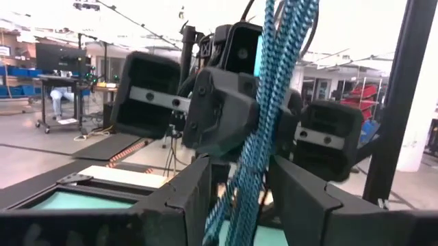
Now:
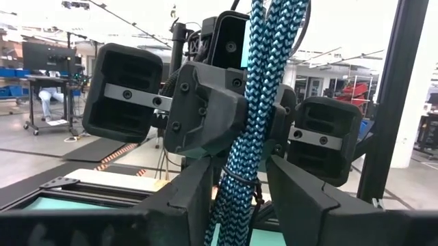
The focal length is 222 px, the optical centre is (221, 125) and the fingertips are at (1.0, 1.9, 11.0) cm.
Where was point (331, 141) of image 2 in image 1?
[334, 141]
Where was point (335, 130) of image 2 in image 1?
[338, 130]
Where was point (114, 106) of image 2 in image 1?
[138, 107]
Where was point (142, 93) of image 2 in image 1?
[162, 95]
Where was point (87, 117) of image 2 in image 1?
[115, 116]
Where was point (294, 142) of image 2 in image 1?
[300, 141]
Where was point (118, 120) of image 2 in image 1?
[144, 120]
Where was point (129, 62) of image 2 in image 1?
[152, 68]
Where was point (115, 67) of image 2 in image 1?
[140, 72]
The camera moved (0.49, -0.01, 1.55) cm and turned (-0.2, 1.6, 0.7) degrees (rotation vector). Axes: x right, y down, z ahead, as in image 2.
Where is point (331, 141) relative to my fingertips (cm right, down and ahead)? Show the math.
Match in image 1: (334, 141)
Lens distortion: small
Without the rotation = (334, 141) rotated by (0.2, -1.6, -0.7) degrees = (326, 139)
Parallax in x = 326 - 331 = -5 px, too small to triangulate
Estimated depth ≈ 15.8 cm
Right of the camera = (x - centre x) * depth / focal length = (331 - 221) * 15.8 / 222 = 7.8 cm
Down from the camera = (y - centre y) * depth / focal length = (141 - 125) * 15.8 / 222 = 1.1 cm
Offset = (right, down, depth) - fingertips = (7.8, 1.1, 15.8) - (1.0, 1.9, 11.0) = (6.8, -0.8, 4.8) cm
Between the fingers? no
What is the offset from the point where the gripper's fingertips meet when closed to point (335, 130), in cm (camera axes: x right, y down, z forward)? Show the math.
Match in image 1: (338, 130)
Lens distortion: small
Without the rotation = (338, 130) rotated by (0.2, -1.6, -0.7) degrees = (330, 128)
Parallax in x = 330 - 335 = -5 px, too small to triangulate
Estimated depth ≈ 15.8 cm
Right of the camera = (x - centre x) * depth / focal length = (335 - 221) * 15.8 / 222 = 8.1 cm
Down from the camera = (y - centre y) * depth / focal length = (130 - 125) * 15.8 / 222 = 0.4 cm
Offset = (right, down, depth) - fingertips = (8.1, 0.4, 15.8) - (1.0, 1.9, 11.0) = (7.1, -1.5, 4.8) cm
Between the fingers? no
